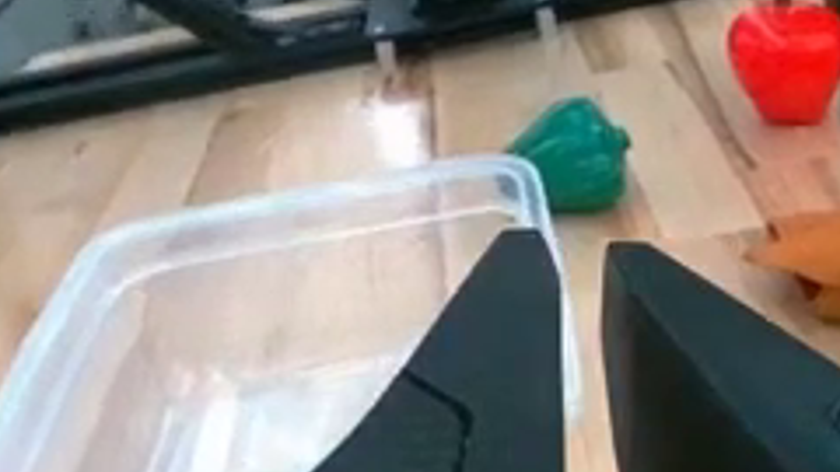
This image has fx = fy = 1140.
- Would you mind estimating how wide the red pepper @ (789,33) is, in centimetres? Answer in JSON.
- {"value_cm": 5.7}
